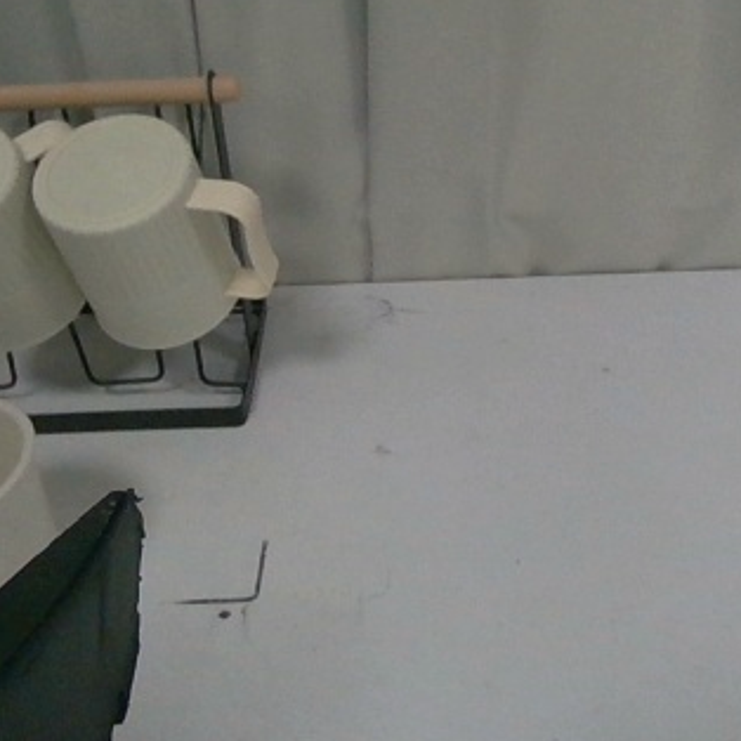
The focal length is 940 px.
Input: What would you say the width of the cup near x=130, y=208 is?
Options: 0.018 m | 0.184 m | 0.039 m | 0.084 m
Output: 0.084 m
